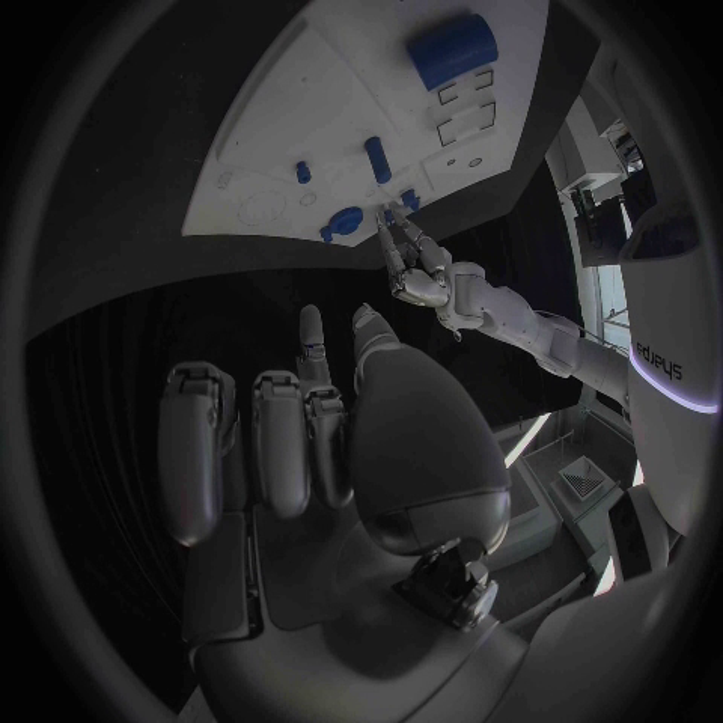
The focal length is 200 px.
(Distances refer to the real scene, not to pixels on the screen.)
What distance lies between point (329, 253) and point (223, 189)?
13.78 inches

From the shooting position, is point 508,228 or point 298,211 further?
point 508,228

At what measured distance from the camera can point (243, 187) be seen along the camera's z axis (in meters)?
0.162

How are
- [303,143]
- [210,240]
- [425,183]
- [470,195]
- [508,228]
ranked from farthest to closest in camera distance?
[508,228] → [470,195] → [425,183] → [210,240] → [303,143]

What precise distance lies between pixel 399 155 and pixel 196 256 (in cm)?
30.0

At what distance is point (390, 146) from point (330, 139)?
83 mm

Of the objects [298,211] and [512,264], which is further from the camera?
[512,264]

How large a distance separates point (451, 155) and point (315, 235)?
254 millimetres

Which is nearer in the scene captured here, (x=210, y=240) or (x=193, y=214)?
(x=193, y=214)

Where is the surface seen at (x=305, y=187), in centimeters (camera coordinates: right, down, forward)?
(-6.2, -16.8, 20.7)

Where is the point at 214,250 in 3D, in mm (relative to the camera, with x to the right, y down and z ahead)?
(-211, -131, 240)

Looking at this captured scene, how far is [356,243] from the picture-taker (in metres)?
0.464

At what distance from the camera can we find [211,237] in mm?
209

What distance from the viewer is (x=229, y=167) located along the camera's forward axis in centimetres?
13.0

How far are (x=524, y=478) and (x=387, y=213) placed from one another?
10.983ft

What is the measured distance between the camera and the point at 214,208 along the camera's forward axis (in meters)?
0.165

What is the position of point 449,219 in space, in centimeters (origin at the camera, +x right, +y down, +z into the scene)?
(26.5, -32.3, 48.9)

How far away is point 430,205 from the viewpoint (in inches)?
14.57

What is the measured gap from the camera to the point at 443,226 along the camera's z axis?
0.539 meters

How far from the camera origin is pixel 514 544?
5.212 feet

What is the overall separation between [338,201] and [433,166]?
0.480ft

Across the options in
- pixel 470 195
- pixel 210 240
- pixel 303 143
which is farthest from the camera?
pixel 470 195

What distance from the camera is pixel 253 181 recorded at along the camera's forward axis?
6.37 inches
